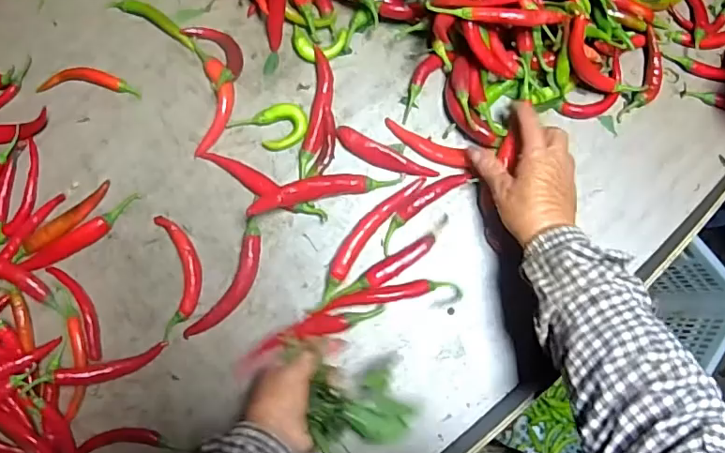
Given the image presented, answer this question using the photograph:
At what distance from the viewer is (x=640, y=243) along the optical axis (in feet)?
1.879

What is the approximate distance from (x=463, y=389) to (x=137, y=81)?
47.6cm

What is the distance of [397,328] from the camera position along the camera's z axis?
1.828 feet

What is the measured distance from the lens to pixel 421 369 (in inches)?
21.85

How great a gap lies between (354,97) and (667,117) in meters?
0.349

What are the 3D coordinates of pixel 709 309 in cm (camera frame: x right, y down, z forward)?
(75.4, 16.3, 108.0)

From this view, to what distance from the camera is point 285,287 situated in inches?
22.32

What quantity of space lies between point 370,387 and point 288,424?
11.2cm

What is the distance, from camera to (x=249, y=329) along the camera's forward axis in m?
0.561

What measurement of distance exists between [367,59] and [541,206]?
24.2cm

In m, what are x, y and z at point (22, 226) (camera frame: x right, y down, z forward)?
(-0.376, -0.007, 0.560)

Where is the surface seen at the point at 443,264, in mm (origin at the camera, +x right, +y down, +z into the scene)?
(79, 37, 563)

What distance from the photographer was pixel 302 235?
573mm

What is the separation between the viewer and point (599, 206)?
1.893 feet

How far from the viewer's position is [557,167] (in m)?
0.495

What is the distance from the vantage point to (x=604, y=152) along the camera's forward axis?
0.580m
